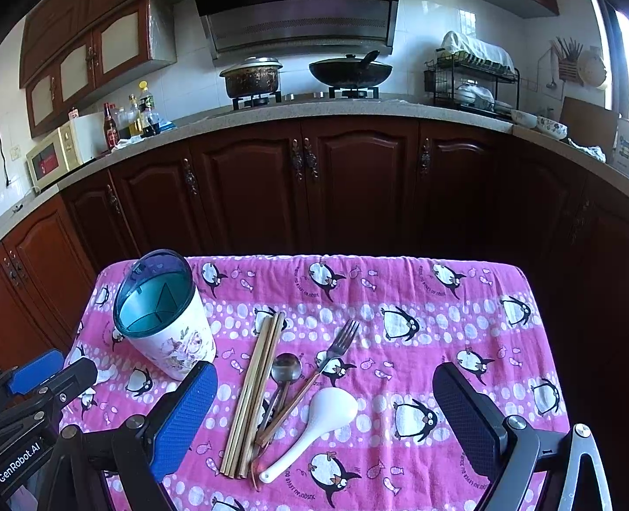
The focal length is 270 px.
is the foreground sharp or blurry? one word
Sharp
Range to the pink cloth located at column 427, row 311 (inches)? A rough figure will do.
14
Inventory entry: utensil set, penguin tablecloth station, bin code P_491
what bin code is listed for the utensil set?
P_491
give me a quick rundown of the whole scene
Robot grippers reach in from both sides over a table with a pink penguin-print cloth. On it are a tipped floral cup and a pile of utensils, including chopsticks, a fork and spoons. Behind is a kitchen with dark reddish-brown wood cabinets, a curved counter, and a pot and pan on the stove.
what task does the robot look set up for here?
Probably putting utensils into the holder
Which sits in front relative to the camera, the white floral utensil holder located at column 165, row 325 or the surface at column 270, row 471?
surface at column 270, row 471
